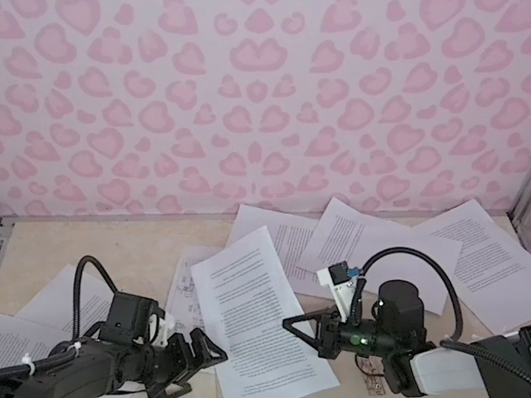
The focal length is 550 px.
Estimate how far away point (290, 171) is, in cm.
117.5
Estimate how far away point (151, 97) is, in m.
1.045
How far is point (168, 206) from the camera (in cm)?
124.9
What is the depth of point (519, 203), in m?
1.223
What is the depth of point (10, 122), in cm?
108.2
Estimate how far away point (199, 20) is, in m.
0.938
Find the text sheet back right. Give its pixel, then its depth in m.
(502, 282), 1.114 m
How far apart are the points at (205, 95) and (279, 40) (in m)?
0.170
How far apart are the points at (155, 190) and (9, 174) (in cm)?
31.4
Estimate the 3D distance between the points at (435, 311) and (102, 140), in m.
0.739
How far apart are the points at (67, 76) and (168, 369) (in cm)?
56.8
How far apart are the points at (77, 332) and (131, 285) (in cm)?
34.6
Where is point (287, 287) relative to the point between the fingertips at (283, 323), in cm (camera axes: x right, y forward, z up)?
0.5, -1.8, 6.2
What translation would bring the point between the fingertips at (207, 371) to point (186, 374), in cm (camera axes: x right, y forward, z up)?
-2.9, -9.3, 1.4
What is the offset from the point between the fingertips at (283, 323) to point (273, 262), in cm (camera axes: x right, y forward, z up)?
-1.7, -0.7, 10.2
